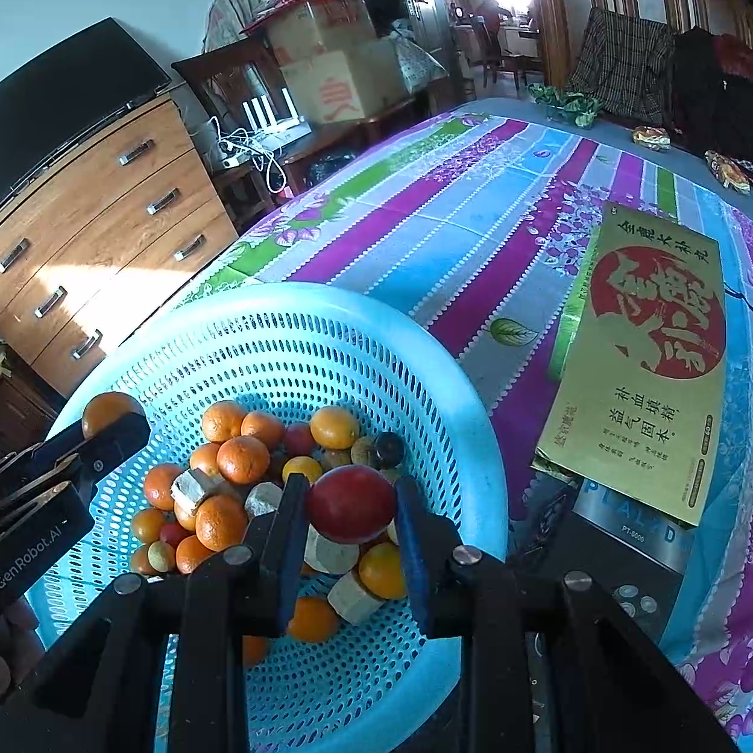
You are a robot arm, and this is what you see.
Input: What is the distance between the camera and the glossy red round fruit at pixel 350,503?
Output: Looks like 10.7 cm.
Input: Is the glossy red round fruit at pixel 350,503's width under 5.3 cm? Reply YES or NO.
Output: YES
